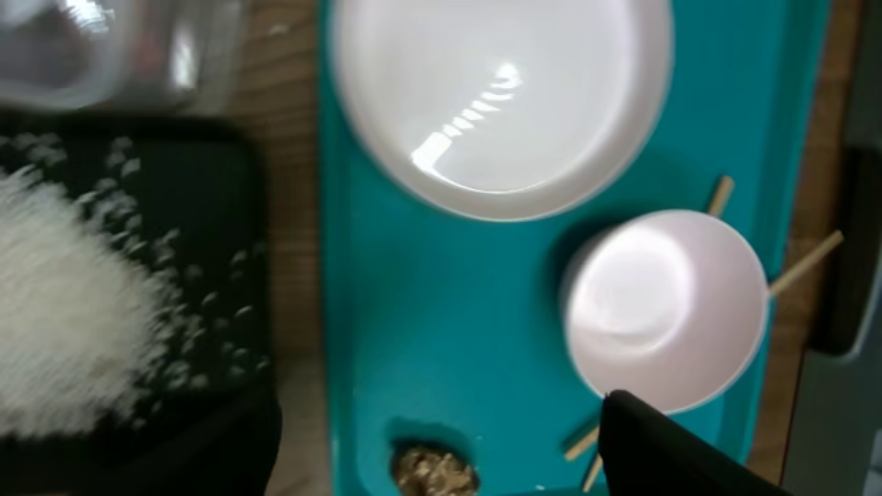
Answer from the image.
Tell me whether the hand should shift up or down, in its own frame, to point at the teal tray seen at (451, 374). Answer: down
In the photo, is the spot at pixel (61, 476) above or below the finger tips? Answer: below
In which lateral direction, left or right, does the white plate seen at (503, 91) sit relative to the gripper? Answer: right
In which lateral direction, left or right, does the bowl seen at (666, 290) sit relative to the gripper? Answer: right
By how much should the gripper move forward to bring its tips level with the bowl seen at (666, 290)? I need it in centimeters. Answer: approx. 18.6 cm
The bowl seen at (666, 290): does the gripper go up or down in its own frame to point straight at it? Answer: down
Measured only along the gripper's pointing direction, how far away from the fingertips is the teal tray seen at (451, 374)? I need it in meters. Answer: approx. 0.154 m
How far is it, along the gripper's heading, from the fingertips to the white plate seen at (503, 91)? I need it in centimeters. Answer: approx. 20.1 cm
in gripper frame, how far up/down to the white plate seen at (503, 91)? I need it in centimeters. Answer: 4.0 cm up
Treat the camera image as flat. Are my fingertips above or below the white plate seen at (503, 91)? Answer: below
